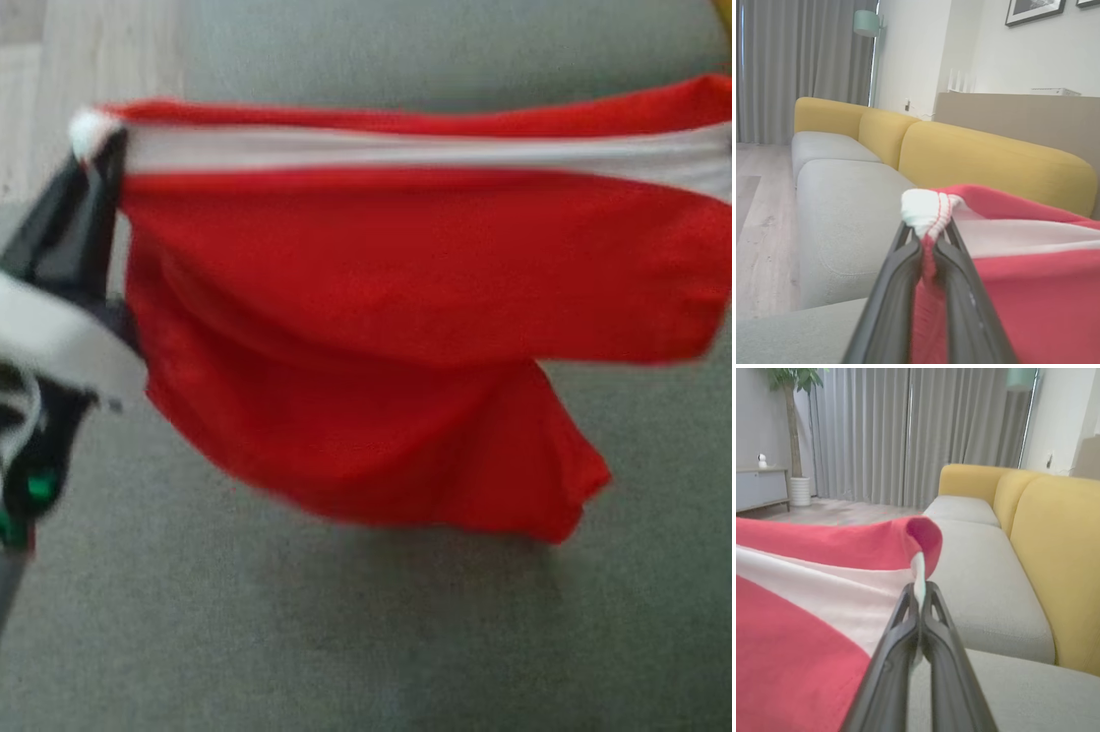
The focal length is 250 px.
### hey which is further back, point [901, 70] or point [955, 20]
Point [901, 70]

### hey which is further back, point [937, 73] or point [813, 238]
Point [937, 73]

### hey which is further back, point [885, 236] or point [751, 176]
Point [751, 176]

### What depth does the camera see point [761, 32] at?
About 9.5 ft

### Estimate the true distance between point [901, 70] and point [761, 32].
About 5.8 ft

